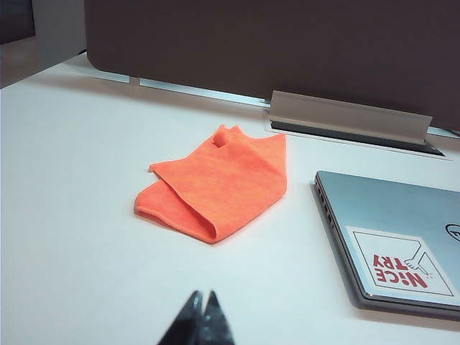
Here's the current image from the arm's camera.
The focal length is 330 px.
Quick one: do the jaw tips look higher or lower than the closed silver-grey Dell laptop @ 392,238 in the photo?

lower

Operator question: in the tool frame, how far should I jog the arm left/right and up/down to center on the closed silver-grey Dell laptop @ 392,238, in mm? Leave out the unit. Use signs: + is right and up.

180, -161

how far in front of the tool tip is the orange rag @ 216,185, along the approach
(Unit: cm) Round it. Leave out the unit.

30

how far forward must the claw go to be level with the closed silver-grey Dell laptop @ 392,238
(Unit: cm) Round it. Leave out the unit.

22

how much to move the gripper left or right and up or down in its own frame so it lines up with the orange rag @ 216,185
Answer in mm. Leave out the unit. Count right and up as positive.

-19, -141

